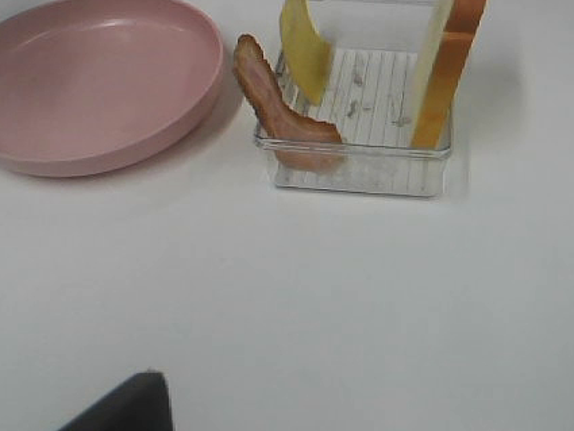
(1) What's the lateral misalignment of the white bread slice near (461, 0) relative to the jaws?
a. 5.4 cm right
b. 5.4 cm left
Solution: a
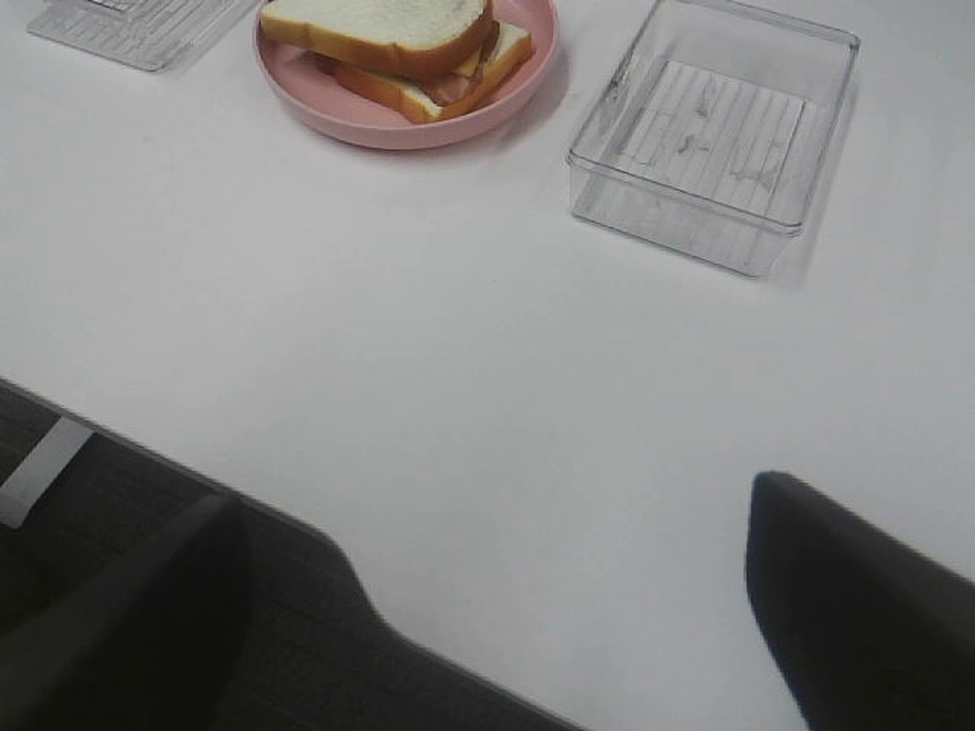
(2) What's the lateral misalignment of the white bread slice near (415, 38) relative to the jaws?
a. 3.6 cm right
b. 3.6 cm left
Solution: b
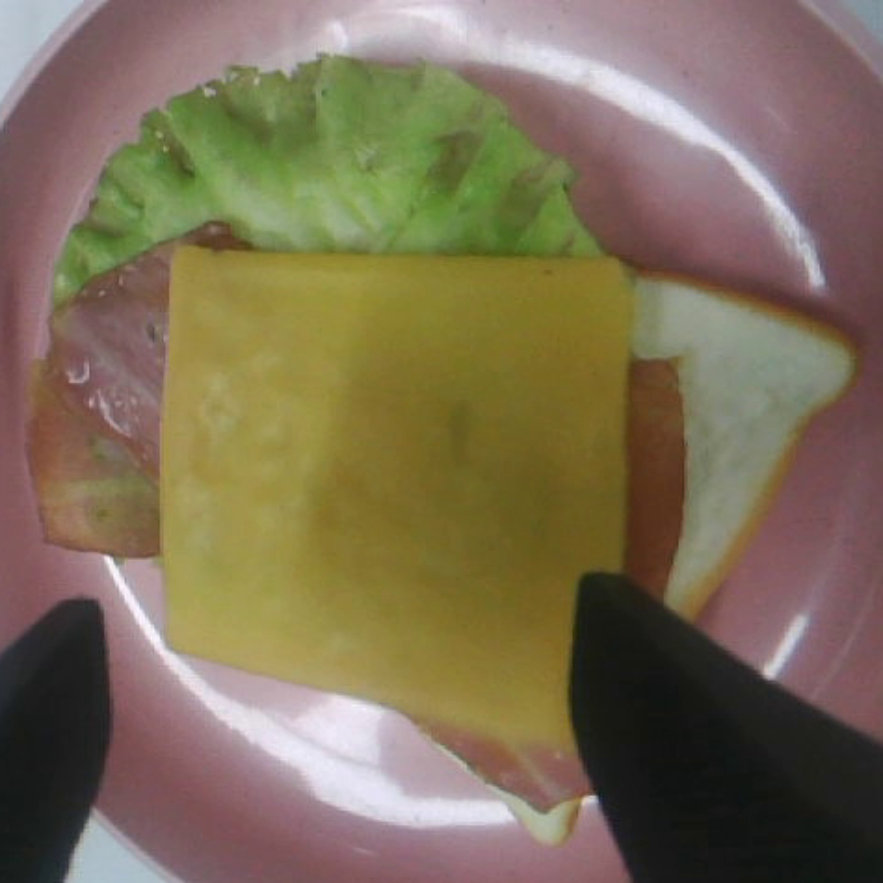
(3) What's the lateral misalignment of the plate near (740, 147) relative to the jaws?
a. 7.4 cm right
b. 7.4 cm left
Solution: a
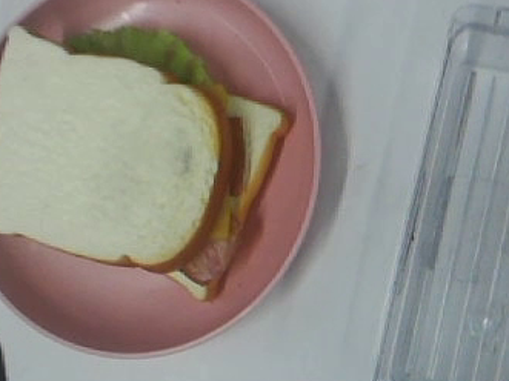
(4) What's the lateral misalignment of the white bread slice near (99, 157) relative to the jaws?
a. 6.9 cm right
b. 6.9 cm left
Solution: b
